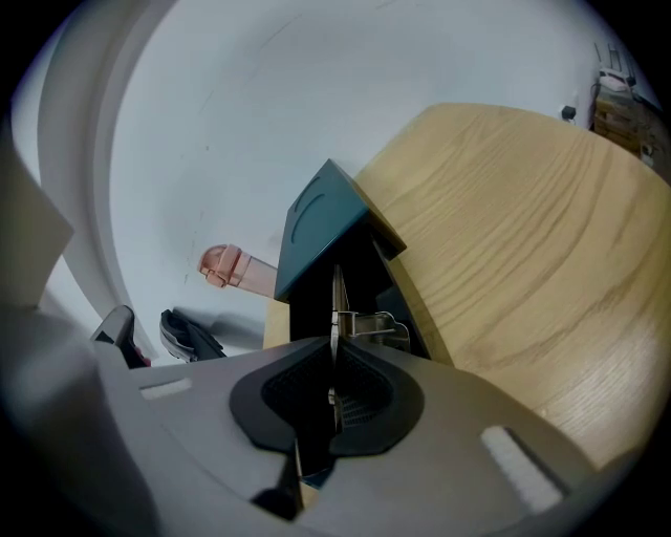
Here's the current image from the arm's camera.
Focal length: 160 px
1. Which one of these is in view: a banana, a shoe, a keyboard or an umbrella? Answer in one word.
Shoe
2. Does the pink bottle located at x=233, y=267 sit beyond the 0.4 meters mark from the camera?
No.
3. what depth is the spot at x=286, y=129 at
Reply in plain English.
0.238 meters, roughly.
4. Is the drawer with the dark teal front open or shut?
Pulled open
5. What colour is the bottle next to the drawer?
Translucent pink
